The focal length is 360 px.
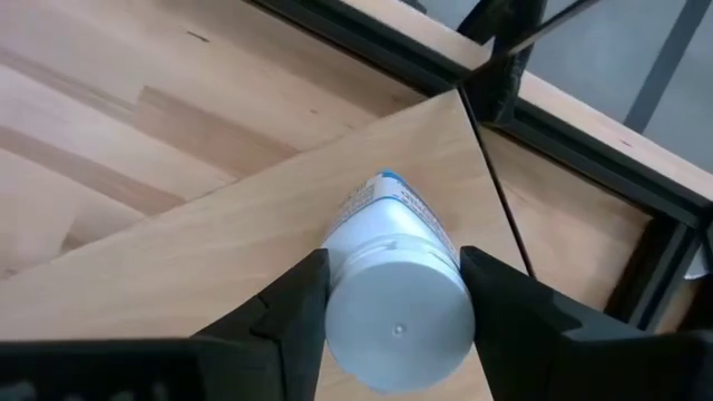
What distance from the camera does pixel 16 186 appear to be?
0.209 m

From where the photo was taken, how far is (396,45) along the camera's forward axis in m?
0.209

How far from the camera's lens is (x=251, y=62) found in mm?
214

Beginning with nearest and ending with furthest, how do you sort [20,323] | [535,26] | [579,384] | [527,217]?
[579,384], [20,323], [535,26], [527,217]

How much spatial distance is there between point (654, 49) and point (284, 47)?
0.724ft

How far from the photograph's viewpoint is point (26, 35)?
20.4cm

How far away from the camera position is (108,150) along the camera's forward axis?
0.211m

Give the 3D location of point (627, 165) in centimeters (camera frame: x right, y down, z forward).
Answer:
(15.9, -2.1, 21.5)

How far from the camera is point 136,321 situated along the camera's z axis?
0.170 m

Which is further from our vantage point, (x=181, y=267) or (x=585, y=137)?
(x=585, y=137)

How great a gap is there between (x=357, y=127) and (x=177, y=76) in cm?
11.0

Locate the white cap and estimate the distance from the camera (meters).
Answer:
(348, 318), 0.085 meters

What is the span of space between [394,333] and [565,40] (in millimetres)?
216

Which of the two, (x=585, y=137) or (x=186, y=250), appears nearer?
(x=186, y=250)

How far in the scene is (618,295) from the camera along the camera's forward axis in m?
0.235

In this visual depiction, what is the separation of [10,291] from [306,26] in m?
0.199

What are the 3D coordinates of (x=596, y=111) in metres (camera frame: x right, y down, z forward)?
(0.141, -0.053, 0.217)

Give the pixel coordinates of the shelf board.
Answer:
(224, 245)

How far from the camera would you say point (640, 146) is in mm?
216
